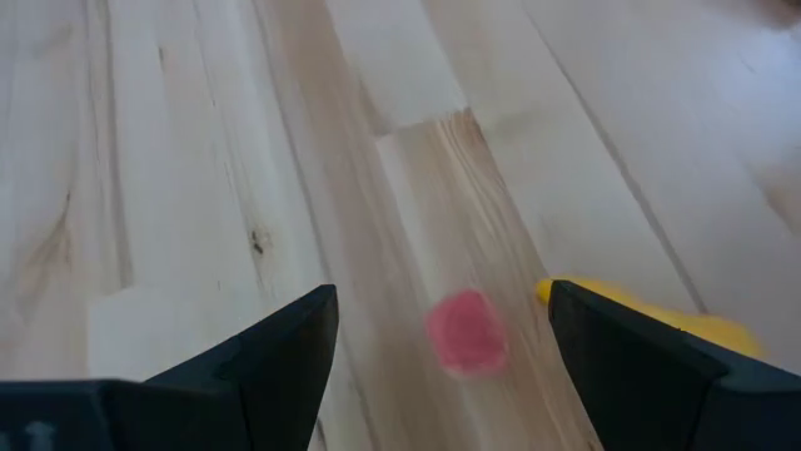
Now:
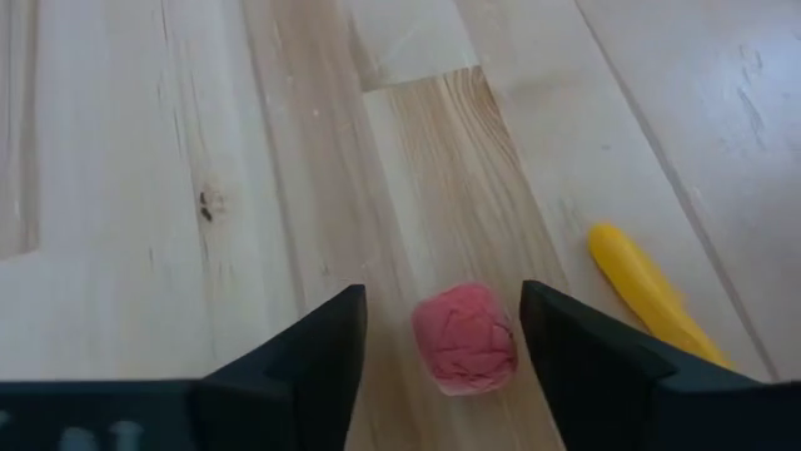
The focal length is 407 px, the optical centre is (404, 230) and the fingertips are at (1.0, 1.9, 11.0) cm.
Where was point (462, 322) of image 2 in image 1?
[462, 321]
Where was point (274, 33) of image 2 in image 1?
[298, 92]
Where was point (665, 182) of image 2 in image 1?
[630, 196]
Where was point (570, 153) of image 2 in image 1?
[548, 176]
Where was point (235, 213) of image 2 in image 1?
[280, 245]
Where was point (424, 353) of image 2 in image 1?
[436, 348]
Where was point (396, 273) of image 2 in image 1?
[411, 285]
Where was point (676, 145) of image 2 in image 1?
[638, 165]
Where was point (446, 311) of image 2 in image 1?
[450, 313]
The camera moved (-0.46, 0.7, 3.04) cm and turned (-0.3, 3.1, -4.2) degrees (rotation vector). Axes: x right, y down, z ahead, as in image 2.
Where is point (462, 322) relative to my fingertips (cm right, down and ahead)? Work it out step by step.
Same point in image 1: (462, 321)
Lens distortion: small
Without the rotation = (462, 321) rotated by (0.3, -3.1, 4.2) degrees = (433, 321)
Shift in x = 433 - 462 = -29 px
Pixels from centre = 433 - 404 = 29 px
Depth = (focal length · move right - pixels from centre · move ahead) / shift = (407 · (-0.46) - 29 · 3.04) / (-29) = (-187.22 - 88.16) / (-29) = -275.38 / (-29) = 9.5 cm
Right of the camera = (x - centre x) · depth / focal length = (462 - 404) · 9.5 / 407 = 1.4 cm
Down from the camera = (y - centre y) · depth / focal length = (322 - 230) · 9.5 / 407 = 2.1 cm
From the fingertips = (right, down, depth) - fingertips = (1.4, 2.1, 9.5) - (1.0, 1.9, 11.0) = (0.4, 0.2, -1.5) cm
If I closed now, would that point be between the fingertips? yes
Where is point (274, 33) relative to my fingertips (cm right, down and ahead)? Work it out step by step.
Same point in image 1: (298, 92)
Lens distortion: small
Without the rotation = (298, 92) rotated by (0.3, -3.1, 4.2) degrees = (285, 79)
Shift in y = 79 - 33 = 46 px
Pixels from centre = 79 - 230 = -151 px
Depth = (focal length · move down - pixels from centre · move ahead) / shift = (407 · 0.7 - (-151) · 3.04) / 46 = (284.9 - (-459.04)) / 46 = 743.94 / 46 = 16.2 cm
Right of the camera = (x - centre x) · depth / focal length = (274 - 404) · 16.2 / 407 = -5.2 cm
Down from the camera = (y - centre y) · depth / focal length = (33 - 230) · 16.2 / 407 = -7.8 cm
From the fingertips = (right, down, depth) - fingertips = (-5.2, -7.8, 16.2) - (1.0, 1.9, 11.0) = (-6.2, -9.7, 5.2) cm
If I closed now, would that point be between the fingertips? no
